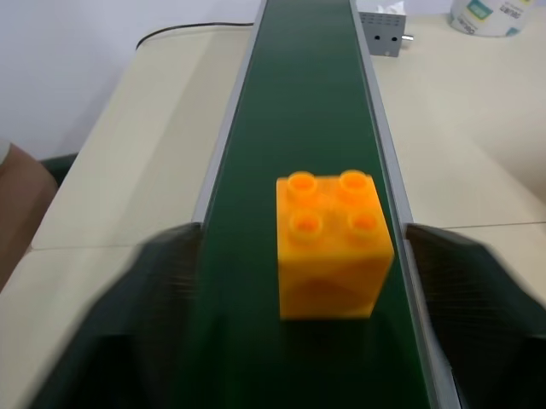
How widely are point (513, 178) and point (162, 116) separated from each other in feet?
1.022

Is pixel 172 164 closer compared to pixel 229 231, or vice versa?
pixel 229 231

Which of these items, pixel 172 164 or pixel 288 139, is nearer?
pixel 288 139

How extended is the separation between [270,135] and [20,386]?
0.585 feet

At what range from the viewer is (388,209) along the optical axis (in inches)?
5.37

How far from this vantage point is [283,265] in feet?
0.290

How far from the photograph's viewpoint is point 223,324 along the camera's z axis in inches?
4.05

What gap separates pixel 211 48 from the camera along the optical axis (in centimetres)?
43.1

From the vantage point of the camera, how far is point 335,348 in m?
0.099

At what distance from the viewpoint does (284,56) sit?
0.236 m

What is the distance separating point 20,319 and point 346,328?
0.632 ft

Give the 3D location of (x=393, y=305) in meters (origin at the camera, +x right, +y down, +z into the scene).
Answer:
(0.039, 0.032, 0.107)

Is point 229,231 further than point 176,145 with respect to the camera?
No

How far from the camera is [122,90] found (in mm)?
374

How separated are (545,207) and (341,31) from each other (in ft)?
0.656

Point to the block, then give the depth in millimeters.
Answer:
(331, 246), 86 millimeters

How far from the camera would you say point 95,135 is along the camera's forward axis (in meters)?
0.319

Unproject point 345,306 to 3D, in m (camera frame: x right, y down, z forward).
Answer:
(0.022, 0.030, 0.100)
